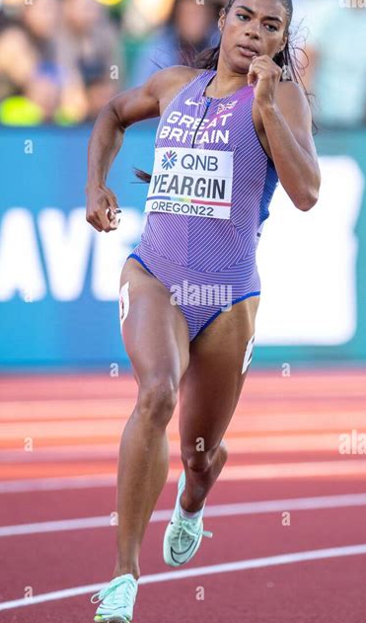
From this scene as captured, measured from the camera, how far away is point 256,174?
17.0 feet

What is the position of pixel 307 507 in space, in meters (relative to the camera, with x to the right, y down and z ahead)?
(0.70, 1.10, 7.83)

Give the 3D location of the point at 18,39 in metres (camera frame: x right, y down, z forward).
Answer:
(-1.59, -2.61, 13.49)

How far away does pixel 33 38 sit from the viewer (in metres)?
13.5

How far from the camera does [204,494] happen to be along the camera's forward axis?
5.82 metres

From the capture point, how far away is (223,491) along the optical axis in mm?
8395

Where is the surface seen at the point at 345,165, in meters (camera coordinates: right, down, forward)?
(1.49, -1.34, 12.77)

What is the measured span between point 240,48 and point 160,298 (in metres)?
0.97

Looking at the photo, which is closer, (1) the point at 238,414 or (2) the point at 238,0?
(2) the point at 238,0

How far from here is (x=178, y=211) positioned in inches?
204

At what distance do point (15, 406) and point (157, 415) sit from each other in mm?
7013

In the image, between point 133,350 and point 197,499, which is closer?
point 133,350

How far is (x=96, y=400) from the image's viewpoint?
38.9 feet

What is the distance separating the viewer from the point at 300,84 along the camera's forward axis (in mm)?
5404

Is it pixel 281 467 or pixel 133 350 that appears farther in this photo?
pixel 281 467

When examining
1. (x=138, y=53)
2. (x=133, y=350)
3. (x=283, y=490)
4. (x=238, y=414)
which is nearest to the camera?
(x=133, y=350)

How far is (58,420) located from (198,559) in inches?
170

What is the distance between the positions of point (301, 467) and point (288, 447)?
746 mm

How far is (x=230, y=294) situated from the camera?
5210mm

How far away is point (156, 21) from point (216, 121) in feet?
29.2

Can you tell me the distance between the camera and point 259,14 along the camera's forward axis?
5088 millimetres

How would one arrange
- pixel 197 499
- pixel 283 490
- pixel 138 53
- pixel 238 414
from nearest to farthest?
pixel 197 499 → pixel 283 490 → pixel 238 414 → pixel 138 53

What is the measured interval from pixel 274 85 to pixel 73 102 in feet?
28.8
